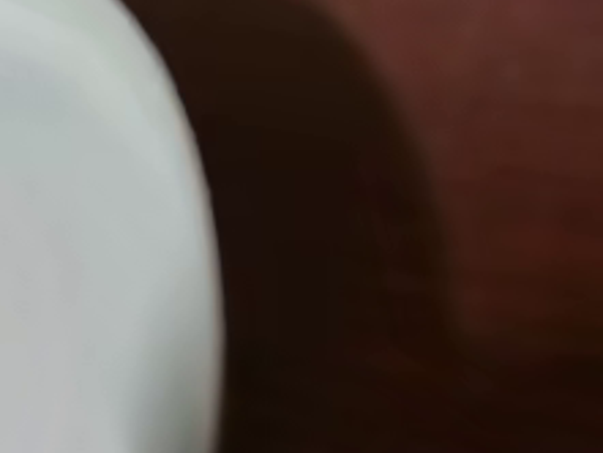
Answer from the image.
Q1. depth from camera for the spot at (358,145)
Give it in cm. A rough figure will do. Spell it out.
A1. nineteen centimetres

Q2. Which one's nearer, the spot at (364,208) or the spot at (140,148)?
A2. the spot at (140,148)

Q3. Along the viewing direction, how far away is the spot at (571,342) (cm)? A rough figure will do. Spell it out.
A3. seventeen centimetres

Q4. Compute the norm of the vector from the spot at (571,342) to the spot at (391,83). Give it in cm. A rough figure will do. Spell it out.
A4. six centimetres

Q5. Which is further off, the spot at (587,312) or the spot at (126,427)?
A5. the spot at (587,312)

